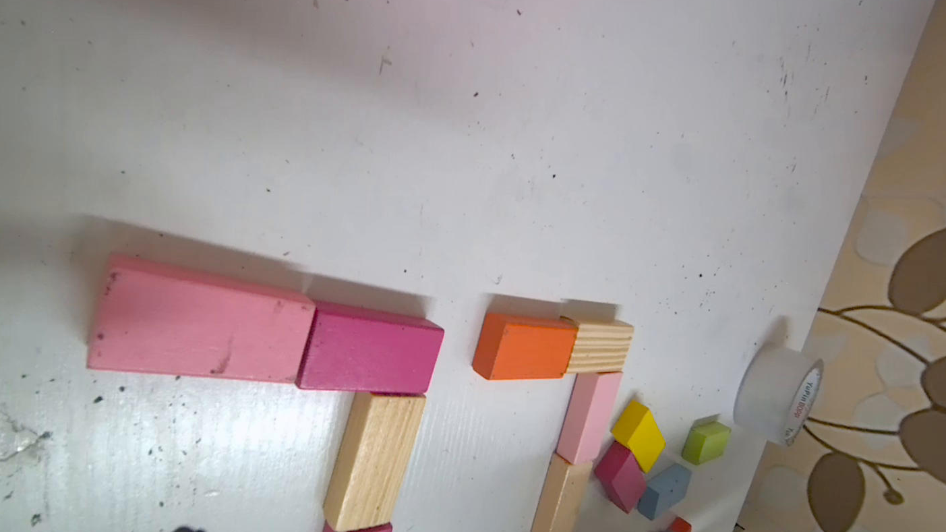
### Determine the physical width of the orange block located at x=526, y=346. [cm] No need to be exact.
approximately 3 cm

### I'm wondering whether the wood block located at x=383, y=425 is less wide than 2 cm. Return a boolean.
false

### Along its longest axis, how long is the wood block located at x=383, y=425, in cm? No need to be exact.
approximately 6 cm

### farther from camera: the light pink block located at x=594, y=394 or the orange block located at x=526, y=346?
the light pink block

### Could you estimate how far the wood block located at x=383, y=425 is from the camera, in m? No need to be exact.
approximately 0.19 m

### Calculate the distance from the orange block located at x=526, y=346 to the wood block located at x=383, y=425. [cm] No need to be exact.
approximately 8 cm

